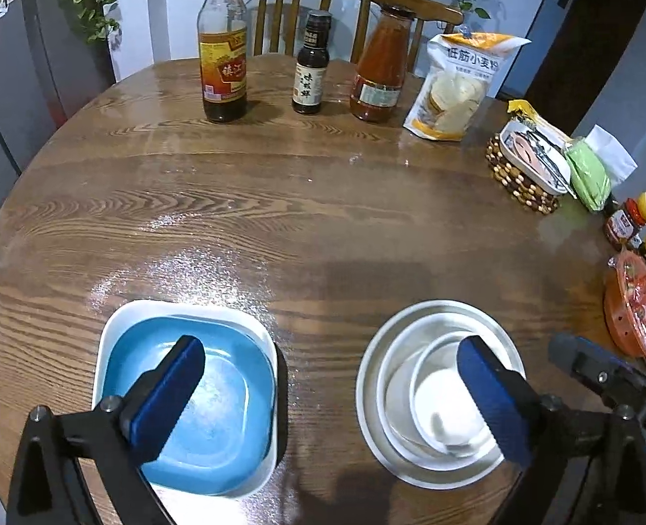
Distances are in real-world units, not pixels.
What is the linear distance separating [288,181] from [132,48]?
1.277m

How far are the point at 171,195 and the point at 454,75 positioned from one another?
0.396 m

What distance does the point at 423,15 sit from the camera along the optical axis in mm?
839

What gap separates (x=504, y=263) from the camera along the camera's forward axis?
322 mm

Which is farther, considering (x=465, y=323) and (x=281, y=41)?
(x=281, y=41)

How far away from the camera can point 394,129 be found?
423 millimetres

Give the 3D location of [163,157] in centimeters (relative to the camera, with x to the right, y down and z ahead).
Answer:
(-20.5, -13.2, 33.1)

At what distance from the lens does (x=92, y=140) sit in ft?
1.105

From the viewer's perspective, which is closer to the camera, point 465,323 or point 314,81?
point 465,323

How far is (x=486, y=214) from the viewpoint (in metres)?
0.359

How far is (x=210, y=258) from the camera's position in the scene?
0.273 m

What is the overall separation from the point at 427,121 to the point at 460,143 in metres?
0.087

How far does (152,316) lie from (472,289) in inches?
11.95

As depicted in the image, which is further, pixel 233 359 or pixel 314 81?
pixel 314 81

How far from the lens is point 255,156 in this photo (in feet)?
1.147

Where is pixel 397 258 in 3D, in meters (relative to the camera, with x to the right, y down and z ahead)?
(0.076, -0.004, 0.303)

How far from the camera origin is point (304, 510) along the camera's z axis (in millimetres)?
176

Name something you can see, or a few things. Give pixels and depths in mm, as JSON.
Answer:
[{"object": "blue plate", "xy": [215, 404], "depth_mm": 201}, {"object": "flour bag", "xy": [457, 87], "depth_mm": 342}, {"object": "round wooden table", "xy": [245, 186], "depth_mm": 323}]
